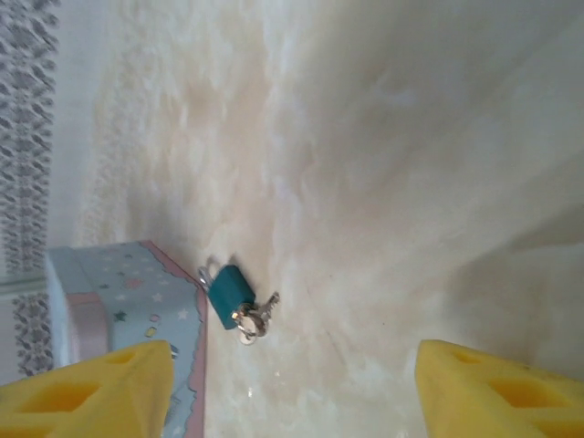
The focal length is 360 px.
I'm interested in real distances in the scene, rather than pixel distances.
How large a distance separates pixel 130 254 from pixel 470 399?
258mm

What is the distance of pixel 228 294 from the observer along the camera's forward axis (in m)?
0.186

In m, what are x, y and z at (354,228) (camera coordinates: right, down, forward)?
(0.022, 0.002, 0.127)

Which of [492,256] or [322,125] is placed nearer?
[492,256]

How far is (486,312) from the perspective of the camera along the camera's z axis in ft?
0.306

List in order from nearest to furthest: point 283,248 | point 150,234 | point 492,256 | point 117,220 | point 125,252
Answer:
1. point 492,256
2. point 283,248
3. point 125,252
4. point 150,234
5. point 117,220

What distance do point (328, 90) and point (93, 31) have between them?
1.337ft

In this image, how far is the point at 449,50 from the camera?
0.313 ft

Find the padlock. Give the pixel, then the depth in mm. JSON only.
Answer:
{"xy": [227, 291], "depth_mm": 187}

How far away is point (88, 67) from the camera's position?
1.459 feet

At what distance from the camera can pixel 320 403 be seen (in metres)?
0.149

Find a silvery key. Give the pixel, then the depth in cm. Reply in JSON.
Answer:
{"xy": [257, 314], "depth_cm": 17.9}

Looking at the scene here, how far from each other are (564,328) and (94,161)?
20.36 inches

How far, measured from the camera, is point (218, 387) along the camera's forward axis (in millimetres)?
226

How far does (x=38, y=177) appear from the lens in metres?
0.578

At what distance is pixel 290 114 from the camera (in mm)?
149

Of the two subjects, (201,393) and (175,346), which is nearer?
(175,346)

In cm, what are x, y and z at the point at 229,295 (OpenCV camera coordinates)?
(-3.2, 3.7, 18.6)

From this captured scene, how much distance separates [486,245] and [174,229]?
21.7cm
